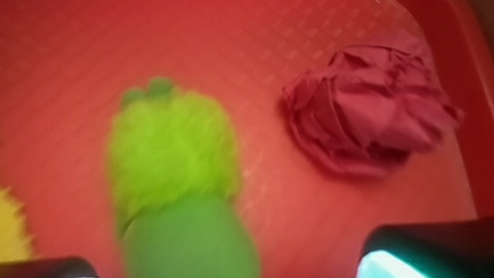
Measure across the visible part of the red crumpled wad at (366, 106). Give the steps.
Physical size ≈ 4.5 cm
Endpoints: (337, 53), (400, 165)
Size in pixels = √((400 − 337)² + (165 − 53)²) = 129 px
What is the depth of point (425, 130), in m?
0.100
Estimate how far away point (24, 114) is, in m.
0.119
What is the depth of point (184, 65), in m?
0.134
